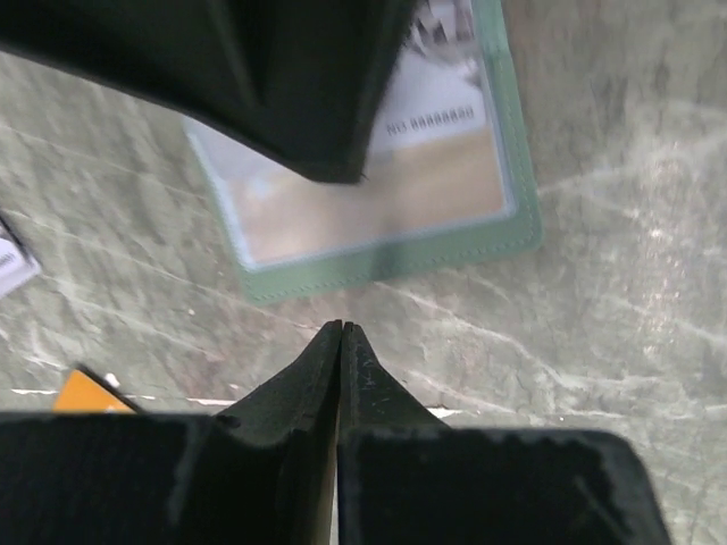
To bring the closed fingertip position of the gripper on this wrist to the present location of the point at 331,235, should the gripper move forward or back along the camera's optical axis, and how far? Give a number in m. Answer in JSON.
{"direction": "forward", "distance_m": 0.020}

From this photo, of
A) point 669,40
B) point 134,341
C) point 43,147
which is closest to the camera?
point 669,40

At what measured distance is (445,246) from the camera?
0.163 metres

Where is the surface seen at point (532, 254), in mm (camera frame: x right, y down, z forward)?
(54, -6, 158)

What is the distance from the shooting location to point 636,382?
16.6 centimetres

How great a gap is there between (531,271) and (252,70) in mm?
111

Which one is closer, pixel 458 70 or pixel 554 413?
pixel 458 70

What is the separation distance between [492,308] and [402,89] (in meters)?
0.077

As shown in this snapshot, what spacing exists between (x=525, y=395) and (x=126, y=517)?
16.8 centimetres

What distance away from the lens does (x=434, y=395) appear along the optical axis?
0.604 feet

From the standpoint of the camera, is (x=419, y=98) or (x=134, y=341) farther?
(x=134, y=341)

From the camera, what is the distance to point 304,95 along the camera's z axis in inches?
3.52

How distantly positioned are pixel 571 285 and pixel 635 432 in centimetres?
6.2

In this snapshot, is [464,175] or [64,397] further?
[64,397]

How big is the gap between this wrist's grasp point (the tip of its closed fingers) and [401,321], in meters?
0.034

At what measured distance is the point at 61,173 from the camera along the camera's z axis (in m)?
0.185

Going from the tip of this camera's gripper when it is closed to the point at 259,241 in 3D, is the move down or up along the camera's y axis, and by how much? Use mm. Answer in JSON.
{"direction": "up", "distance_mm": 30}

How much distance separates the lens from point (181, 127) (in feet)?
0.550

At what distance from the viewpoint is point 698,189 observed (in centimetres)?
14.0

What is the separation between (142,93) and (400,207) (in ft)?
0.301

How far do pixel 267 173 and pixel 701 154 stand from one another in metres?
0.131

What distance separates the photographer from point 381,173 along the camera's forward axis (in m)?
0.156

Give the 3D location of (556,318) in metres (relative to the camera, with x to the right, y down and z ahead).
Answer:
(0.065, 0.015, 0.164)

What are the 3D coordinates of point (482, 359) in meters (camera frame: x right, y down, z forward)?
(0.043, 0.031, 0.176)

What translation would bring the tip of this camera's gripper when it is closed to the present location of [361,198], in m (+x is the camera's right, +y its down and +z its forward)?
(0.006, -0.043, 0.011)

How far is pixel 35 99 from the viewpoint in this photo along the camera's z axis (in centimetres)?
17.6

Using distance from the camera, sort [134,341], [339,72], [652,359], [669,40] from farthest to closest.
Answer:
[134,341] → [652,359] → [669,40] → [339,72]
